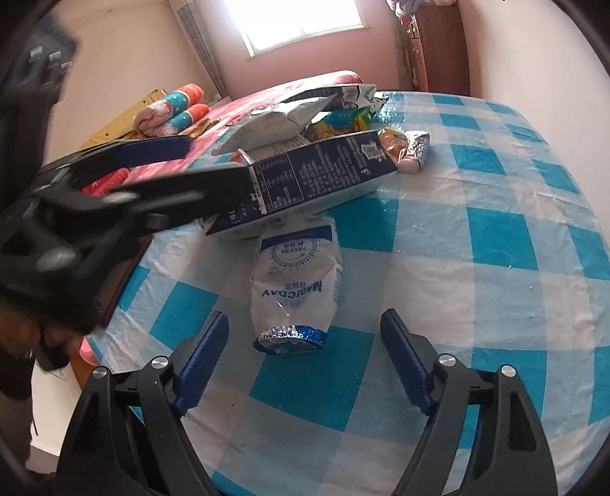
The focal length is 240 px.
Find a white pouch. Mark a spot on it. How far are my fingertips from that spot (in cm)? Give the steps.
Where the fingertips would meet: pixel (309, 317), depth ≈ 12.9 cm
White pouch: pixel (295, 282), depth ≈ 13.1 cm
Forward = object depth - fingertip depth = 13.1 - 12.9 = 0.2 cm
Right of the fingertips ≈ -0.8 cm
Down from the fingertips ≈ -2.0 cm
Straight-line distance = sqrt(forward^2 + right^2 + down^2) = sqrt(0.2^2 + (-0.8)^2 + (-2.0)^2) = 2.2 cm
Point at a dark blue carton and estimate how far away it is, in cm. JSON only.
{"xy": [316, 179], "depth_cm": 13.9}
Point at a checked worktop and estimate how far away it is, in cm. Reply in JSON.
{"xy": [495, 229], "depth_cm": 13.5}
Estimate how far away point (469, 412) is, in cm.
7.5
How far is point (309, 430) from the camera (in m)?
0.095
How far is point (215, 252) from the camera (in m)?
0.201
